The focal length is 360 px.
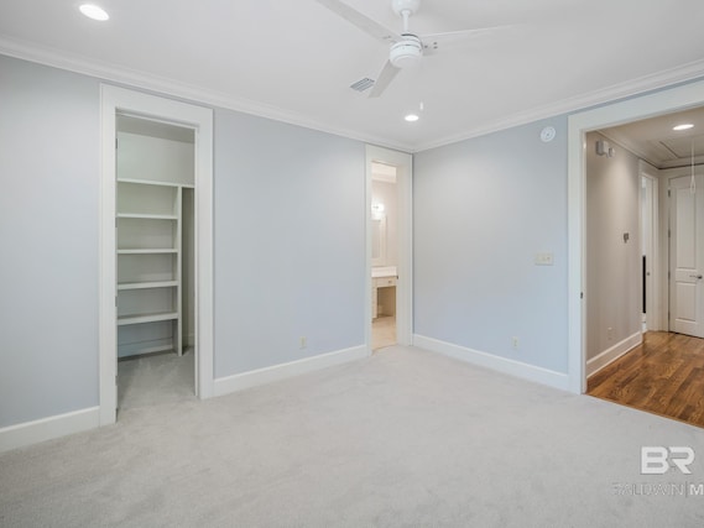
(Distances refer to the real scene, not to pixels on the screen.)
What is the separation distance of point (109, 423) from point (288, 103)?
296 cm

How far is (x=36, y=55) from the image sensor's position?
246 cm

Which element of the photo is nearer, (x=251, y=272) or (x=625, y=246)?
(x=251, y=272)

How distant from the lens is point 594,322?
12.0 ft

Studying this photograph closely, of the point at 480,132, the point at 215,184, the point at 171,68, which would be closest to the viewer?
the point at 171,68

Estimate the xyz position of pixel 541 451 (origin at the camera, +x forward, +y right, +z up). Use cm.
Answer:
(226, 122, -121)

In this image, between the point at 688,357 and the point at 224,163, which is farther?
the point at 688,357

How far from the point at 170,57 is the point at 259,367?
2607 millimetres

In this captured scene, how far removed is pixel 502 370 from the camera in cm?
372

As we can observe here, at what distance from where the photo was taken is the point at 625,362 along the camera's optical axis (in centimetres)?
396

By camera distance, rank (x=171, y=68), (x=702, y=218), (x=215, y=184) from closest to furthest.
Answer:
1. (x=171, y=68)
2. (x=215, y=184)
3. (x=702, y=218)

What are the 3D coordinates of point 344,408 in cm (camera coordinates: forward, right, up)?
(296, -5, -118)

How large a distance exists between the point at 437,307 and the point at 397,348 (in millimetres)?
741

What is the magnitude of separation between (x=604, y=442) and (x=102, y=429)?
350cm

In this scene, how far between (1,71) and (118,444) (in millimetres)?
2510

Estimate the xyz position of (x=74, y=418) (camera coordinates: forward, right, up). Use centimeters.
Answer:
(264, -194, -109)

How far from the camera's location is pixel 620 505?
1.78m

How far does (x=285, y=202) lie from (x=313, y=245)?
538 mm

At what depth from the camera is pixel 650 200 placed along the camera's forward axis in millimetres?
5205

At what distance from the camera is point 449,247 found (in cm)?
428

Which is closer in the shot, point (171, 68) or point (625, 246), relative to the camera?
point (171, 68)

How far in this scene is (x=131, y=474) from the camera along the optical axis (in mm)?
2154

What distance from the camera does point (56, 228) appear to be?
8.45ft
